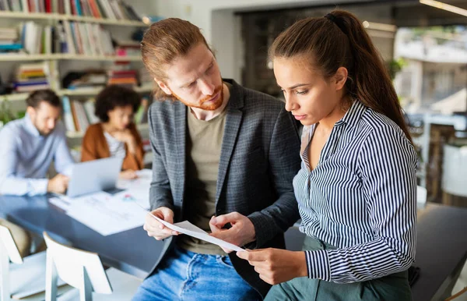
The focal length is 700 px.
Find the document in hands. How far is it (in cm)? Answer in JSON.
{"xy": [197, 233], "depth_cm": 194.7}
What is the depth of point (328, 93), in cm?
195.4
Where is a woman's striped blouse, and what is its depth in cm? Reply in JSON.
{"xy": [359, 199], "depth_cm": 191.4}
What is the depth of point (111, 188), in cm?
316.4
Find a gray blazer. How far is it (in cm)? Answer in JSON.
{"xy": [238, 167], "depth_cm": 229.1}
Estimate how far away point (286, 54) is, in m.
1.939
